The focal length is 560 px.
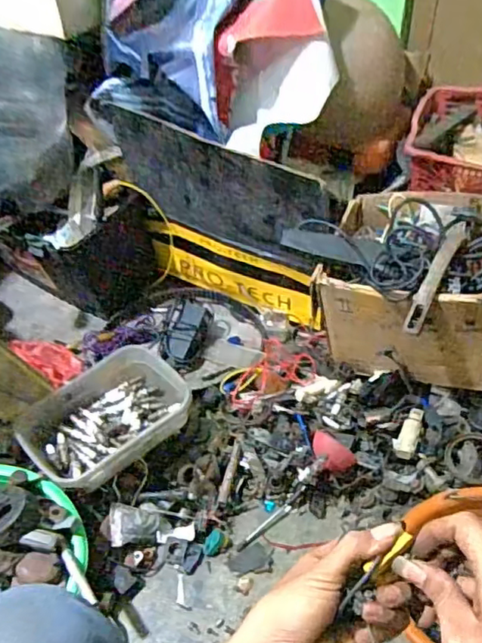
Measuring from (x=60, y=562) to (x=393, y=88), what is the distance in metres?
0.916

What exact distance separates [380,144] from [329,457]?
1.823 feet

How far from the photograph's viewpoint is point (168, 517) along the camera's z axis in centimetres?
85.3

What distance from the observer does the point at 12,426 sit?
91.5 cm

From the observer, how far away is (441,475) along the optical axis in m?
0.820

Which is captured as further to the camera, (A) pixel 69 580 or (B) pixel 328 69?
(B) pixel 328 69

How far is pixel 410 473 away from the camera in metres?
0.841

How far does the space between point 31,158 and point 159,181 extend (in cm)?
22.2

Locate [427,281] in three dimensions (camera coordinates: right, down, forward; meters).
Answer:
(0.262, -0.044, 0.804)

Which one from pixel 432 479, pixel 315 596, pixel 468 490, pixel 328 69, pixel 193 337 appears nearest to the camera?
pixel 315 596

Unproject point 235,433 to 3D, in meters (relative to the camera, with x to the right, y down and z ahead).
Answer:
(-0.009, 0.205, 0.971)

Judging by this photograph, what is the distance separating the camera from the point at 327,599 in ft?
1.029

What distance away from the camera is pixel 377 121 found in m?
1.055

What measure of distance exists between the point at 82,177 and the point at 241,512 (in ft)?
2.259

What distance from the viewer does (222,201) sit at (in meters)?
1.061

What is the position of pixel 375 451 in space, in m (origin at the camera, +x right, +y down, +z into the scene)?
(0.230, 0.227, 0.917)

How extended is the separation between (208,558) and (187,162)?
0.654 meters

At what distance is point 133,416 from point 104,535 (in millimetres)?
193

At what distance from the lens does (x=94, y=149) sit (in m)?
1.172

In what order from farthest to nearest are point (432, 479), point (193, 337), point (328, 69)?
point (193, 337)
point (328, 69)
point (432, 479)

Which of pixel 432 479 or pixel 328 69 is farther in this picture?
pixel 328 69

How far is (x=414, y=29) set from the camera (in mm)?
1126

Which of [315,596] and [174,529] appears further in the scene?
[174,529]
